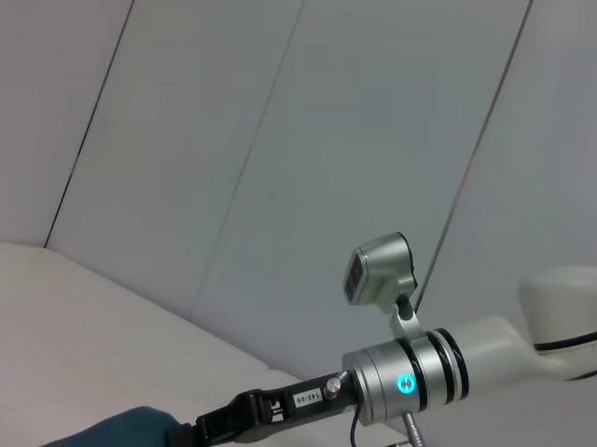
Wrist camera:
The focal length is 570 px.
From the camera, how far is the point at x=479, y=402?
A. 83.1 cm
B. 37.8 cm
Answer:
A
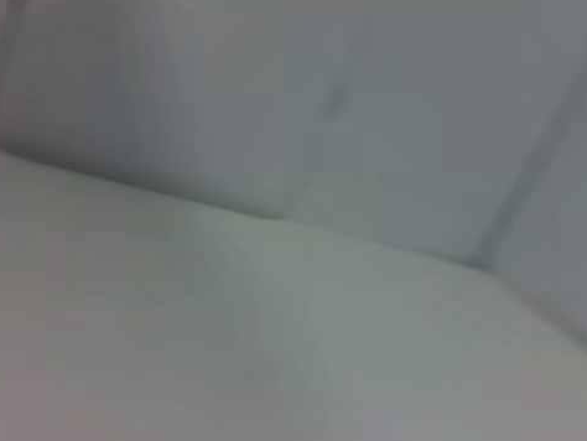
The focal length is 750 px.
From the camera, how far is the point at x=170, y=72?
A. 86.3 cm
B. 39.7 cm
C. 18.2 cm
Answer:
A
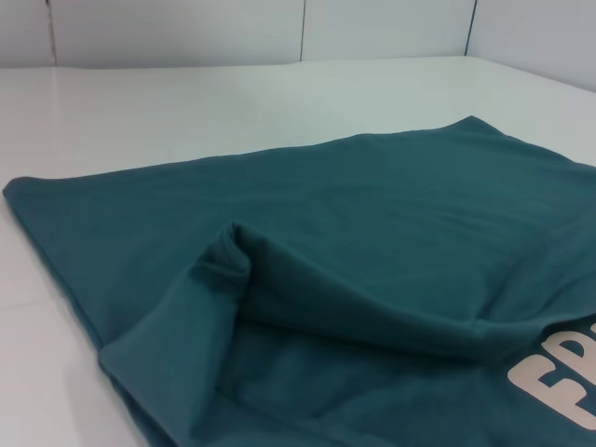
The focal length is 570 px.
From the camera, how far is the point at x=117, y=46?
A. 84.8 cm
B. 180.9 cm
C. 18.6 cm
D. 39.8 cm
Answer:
A
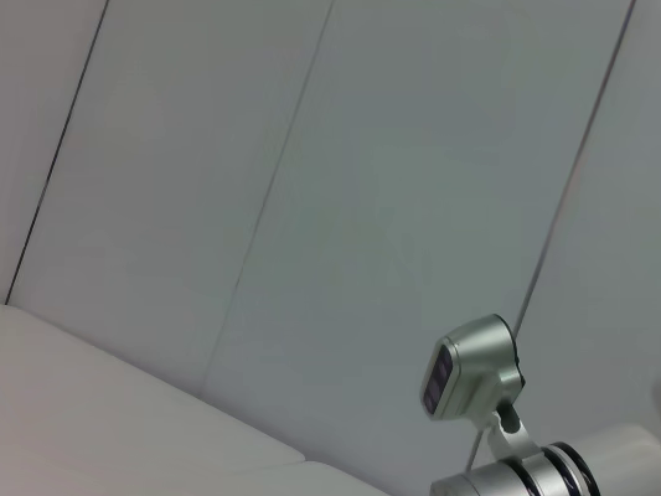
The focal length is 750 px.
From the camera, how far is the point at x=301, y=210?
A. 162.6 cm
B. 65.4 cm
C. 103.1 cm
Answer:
C
